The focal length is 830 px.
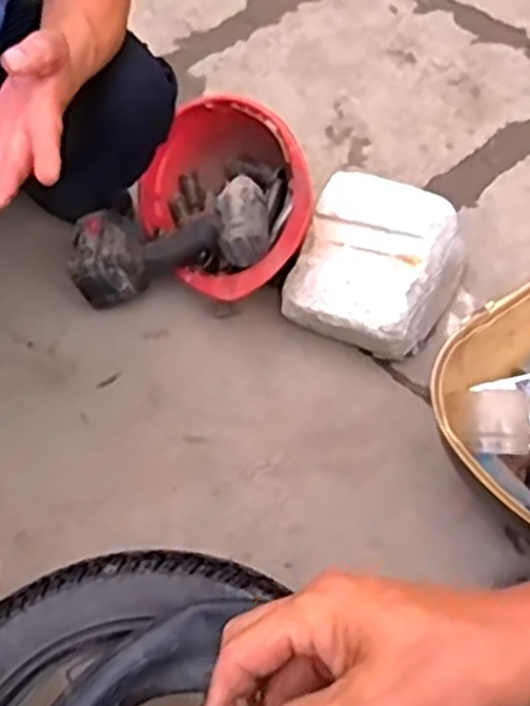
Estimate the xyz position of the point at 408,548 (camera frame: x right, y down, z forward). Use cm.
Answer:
(15.0, 20.5, 85.4)

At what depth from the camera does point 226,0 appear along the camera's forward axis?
4.649 feet

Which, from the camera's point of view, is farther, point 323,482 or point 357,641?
point 323,482

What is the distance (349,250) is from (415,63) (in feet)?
1.646

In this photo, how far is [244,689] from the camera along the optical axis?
13.77 inches

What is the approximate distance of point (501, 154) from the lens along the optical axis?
1209 mm

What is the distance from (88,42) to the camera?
0.731 m

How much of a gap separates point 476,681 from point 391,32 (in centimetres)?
123.3

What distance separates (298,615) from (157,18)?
1.263m

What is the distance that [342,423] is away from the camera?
93.5 centimetres

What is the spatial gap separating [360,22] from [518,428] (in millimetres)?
828

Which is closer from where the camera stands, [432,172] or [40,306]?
[40,306]

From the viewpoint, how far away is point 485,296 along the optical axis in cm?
106.0

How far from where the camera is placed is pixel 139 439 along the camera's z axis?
0.954 m

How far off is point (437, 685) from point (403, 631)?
0.077 ft

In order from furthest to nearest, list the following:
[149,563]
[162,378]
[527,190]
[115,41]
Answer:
[527,190] → [162,378] → [115,41] → [149,563]

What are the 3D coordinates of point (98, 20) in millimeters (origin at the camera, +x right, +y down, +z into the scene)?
(-150, -300, 755)

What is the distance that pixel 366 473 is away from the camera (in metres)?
0.897

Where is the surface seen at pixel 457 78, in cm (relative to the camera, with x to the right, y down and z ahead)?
(30.4, -43.3, 129.1)

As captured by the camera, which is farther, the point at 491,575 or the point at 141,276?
the point at 141,276

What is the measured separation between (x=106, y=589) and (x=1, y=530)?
1.178ft

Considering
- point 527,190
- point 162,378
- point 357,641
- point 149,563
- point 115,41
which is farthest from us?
point 527,190

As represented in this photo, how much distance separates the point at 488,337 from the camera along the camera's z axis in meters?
0.898
